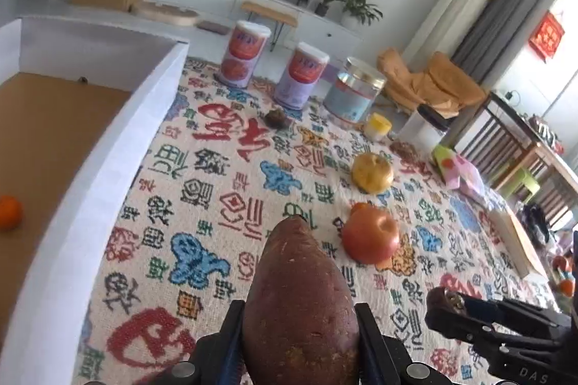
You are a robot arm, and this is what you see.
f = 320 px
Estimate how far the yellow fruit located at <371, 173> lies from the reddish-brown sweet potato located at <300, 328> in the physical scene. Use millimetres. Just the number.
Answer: 398
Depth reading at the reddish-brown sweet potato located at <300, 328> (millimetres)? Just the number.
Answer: 90
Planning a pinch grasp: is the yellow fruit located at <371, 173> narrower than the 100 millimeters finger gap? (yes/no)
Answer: Yes
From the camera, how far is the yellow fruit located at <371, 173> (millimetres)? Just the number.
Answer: 456
